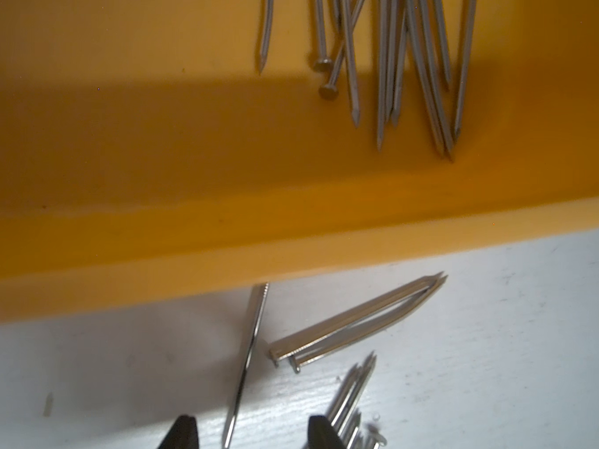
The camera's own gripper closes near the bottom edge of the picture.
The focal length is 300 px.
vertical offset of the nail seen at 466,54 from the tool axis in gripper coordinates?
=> up: 102mm
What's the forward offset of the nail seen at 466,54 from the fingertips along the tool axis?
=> 72mm
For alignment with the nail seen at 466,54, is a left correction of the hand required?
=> no
